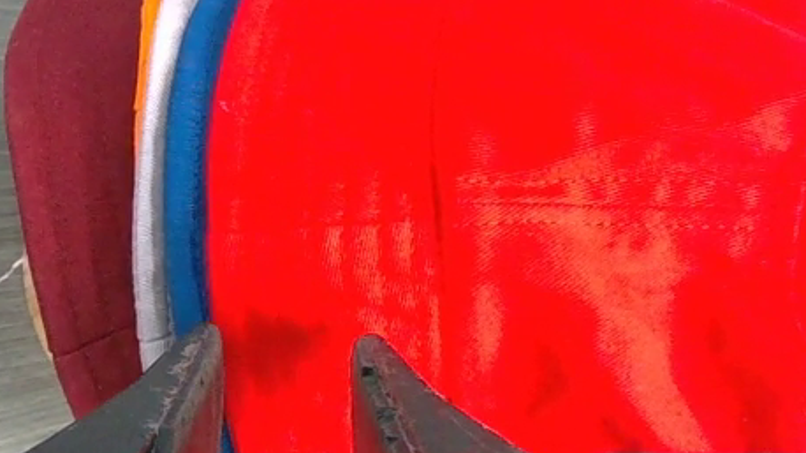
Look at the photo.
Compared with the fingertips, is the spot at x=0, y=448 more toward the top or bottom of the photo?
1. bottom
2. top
1
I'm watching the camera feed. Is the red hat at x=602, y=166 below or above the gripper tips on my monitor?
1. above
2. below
1
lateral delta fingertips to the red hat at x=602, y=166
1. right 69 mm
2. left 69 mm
1
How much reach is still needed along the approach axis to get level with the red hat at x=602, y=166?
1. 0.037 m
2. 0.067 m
1
